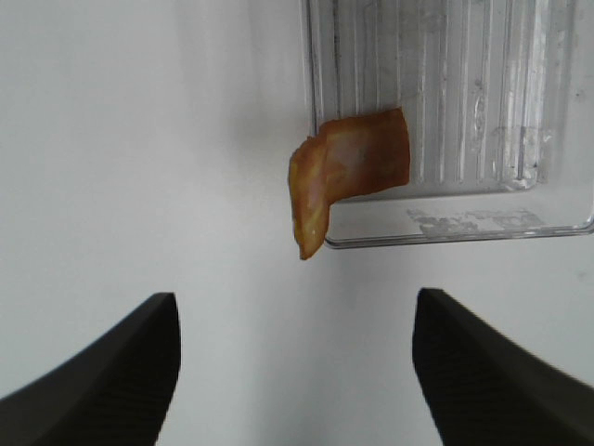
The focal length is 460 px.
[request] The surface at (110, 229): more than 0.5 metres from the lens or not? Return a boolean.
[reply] false
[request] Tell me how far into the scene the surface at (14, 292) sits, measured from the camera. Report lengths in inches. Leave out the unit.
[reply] 10.8
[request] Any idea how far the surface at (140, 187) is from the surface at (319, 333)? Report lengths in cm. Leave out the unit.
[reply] 13.9
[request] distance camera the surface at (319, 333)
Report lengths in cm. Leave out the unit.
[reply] 28.5
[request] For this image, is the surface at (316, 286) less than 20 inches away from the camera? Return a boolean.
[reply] true
